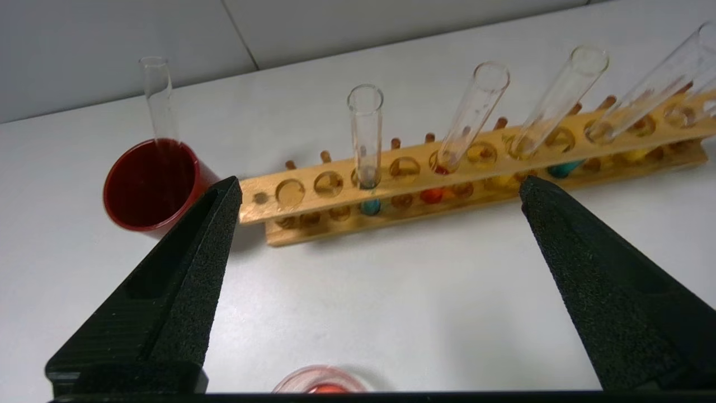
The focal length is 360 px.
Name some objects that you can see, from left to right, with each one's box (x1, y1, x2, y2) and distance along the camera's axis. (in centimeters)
- red cup: [103, 139, 219, 238], 33.1 cm
- wooden test tube rack: [239, 95, 716, 246], 27.5 cm
- red cup: [273, 365, 366, 394], 30.0 cm
- glass test tube: [347, 84, 383, 215], 18.8 cm
- glass test tube: [433, 62, 510, 175], 18.2 cm
- glass test tube: [508, 46, 609, 160], 18.5 cm
- glass test tube: [665, 77, 716, 128], 27.0 cm

